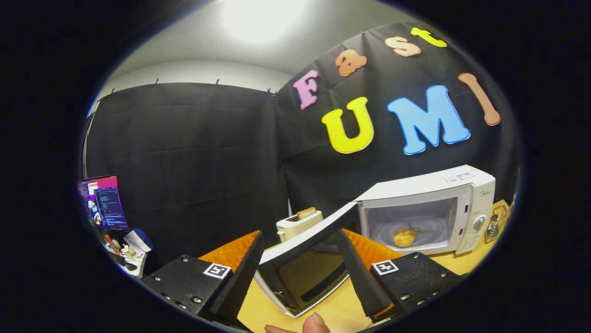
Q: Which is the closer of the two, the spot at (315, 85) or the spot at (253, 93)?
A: the spot at (315, 85)
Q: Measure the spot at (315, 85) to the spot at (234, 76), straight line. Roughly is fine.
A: ~1.27 m
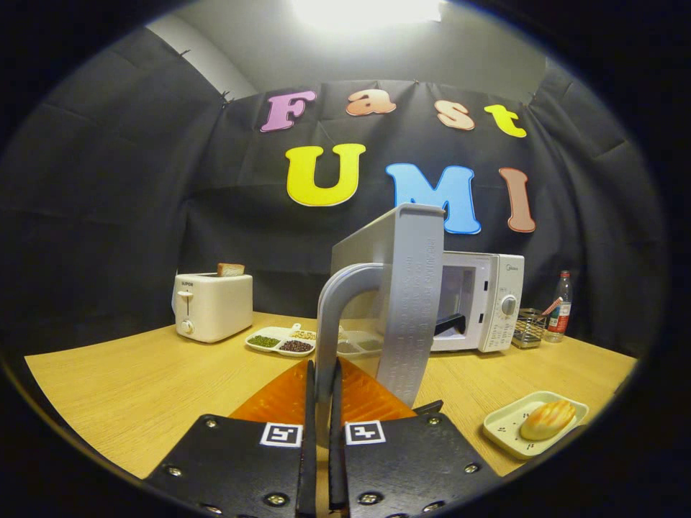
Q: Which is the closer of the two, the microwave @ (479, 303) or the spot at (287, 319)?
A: the microwave @ (479, 303)
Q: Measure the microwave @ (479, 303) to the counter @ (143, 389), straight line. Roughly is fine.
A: ~0.61 m
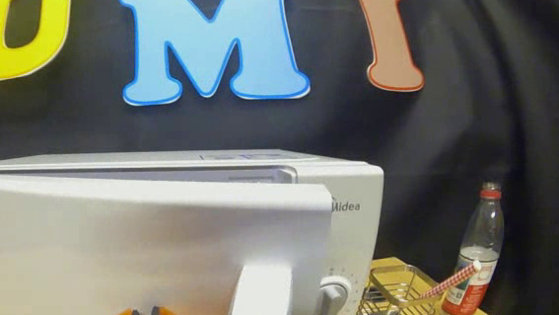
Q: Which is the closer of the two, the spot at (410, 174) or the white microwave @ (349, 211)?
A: the white microwave @ (349, 211)
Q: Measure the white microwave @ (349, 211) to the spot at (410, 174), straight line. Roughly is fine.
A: ~0.45 m
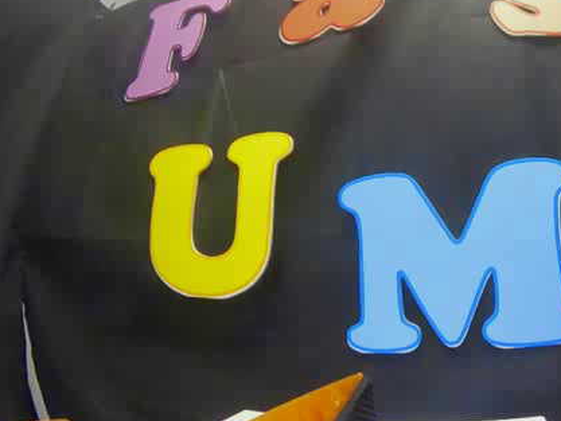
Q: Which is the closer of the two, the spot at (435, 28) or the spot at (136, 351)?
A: the spot at (435, 28)
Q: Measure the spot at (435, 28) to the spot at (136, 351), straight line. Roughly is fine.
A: ~0.83 m
